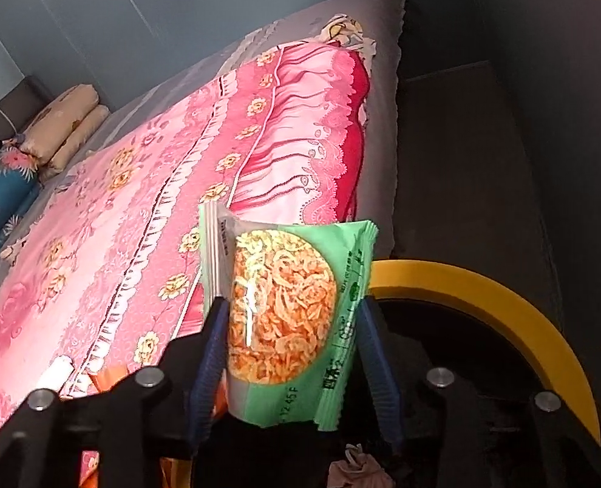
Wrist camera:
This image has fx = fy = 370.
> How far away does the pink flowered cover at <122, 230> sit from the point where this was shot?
690 millimeters.
